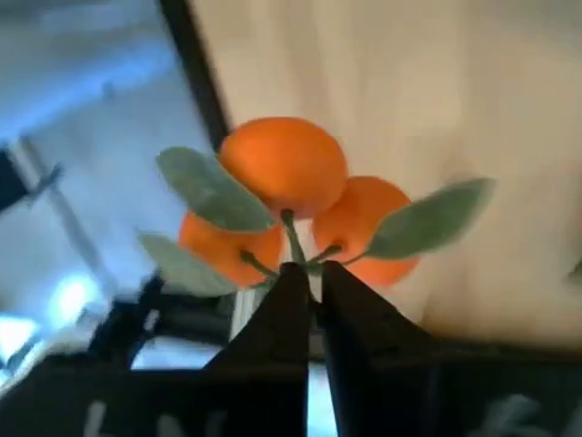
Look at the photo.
[request] Where along the depth axis is the surface at (491, 128), counting from the camera?
[reply] Roughly 273 millimetres.
[request] Based on this photo, what's the distance between the surface at (36, 296) and the surface at (494, 333)?
[reply] Roughly 2400 millimetres.
[request] Which sits closer to the camera, the surface at (61, 259) or the surface at (566, 227), in this frame?
[reply] The surface at (566, 227).
[request] Is the surface at (36, 296) at a shallower depth than the surface at (494, 333)?
[reply] Nope.
[request] Work out how far the surface at (80, 138) is from the camera's viewpoint.
[reply] Roughly 1396 millimetres.
